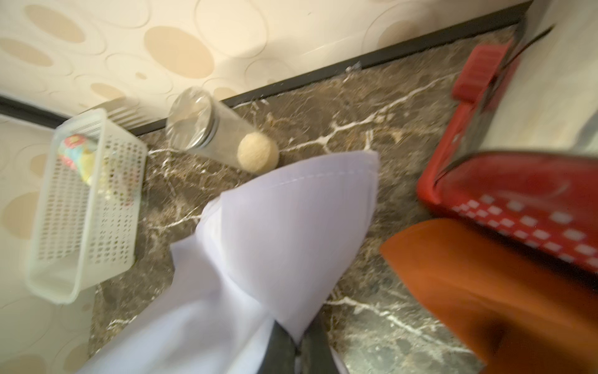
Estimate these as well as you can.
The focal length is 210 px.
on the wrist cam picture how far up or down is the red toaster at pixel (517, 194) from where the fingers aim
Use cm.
up: 3.5
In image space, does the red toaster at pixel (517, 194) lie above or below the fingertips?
above
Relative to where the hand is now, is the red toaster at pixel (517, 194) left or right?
right
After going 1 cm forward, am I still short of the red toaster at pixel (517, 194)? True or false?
true
